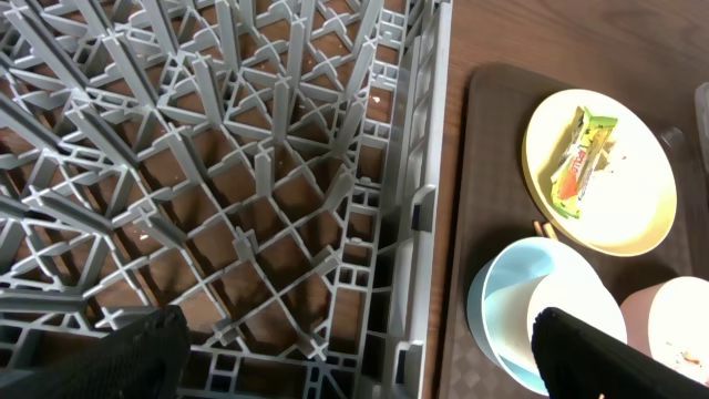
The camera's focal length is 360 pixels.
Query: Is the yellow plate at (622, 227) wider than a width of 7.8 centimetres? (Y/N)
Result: Y
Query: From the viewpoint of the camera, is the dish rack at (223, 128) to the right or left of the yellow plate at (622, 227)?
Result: left
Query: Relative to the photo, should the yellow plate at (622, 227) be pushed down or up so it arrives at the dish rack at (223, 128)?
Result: up
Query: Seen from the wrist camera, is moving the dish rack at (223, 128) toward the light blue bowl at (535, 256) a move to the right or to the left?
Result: right
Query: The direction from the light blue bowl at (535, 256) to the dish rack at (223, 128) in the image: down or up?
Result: up
